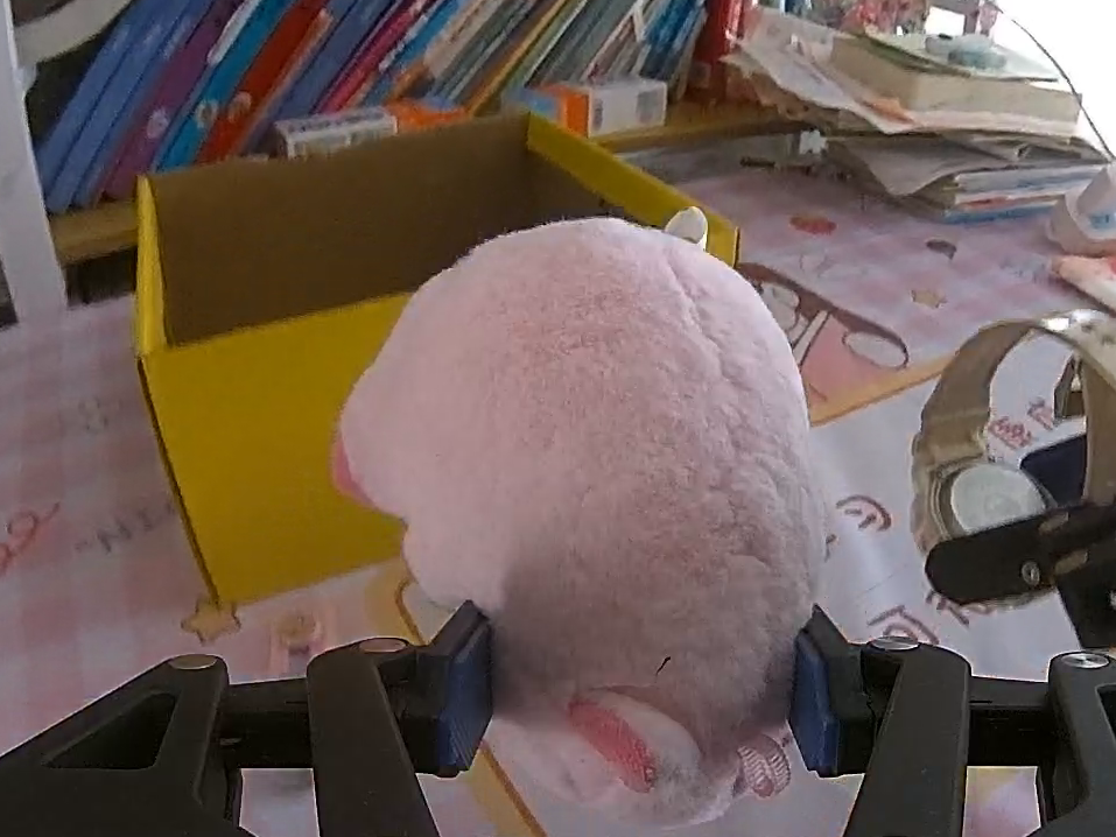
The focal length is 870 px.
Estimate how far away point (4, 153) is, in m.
0.44
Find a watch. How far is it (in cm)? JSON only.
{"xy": [970, 408], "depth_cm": 23.3}
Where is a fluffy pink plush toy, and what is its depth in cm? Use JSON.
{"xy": [597, 455], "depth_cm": 11.5}
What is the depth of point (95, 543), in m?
0.33
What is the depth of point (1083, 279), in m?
0.61
